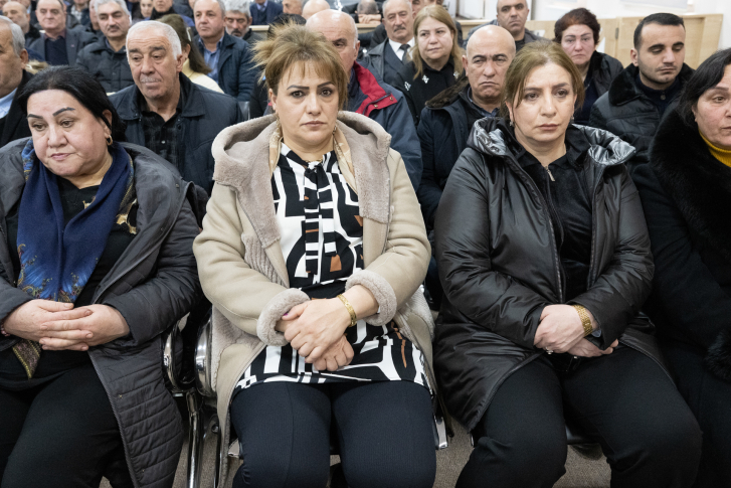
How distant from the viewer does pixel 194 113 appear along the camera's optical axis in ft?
7.73

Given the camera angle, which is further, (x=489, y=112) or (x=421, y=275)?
(x=489, y=112)

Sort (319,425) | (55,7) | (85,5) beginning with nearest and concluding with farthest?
(319,425)
(55,7)
(85,5)

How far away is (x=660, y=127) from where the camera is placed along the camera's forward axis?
1.65 metres

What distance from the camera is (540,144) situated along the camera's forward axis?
1.62 meters

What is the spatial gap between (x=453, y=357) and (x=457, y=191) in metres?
0.44

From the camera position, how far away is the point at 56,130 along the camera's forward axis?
1526 millimetres

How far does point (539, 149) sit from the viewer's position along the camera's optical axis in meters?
1.64

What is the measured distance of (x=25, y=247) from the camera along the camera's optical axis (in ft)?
4.97

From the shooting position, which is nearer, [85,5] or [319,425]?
[319,425]

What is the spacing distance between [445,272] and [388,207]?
0.23 metres

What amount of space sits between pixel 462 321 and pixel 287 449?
0.58 meters

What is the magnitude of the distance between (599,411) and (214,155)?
3.64 feet

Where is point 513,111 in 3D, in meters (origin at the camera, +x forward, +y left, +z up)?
(1.67, -0.42, 0.38)

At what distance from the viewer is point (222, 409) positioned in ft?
4.56

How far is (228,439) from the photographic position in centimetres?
140

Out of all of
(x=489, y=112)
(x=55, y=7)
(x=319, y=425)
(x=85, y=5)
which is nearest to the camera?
(x=319, y=425)

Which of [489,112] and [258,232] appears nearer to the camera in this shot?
[258,232]

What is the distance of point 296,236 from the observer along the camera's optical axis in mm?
1511

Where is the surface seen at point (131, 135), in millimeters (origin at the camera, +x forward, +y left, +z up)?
(2348, 929, 432)

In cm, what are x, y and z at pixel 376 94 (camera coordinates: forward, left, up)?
(246, -5, 63)

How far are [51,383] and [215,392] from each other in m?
0.40

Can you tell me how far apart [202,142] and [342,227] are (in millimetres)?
1070
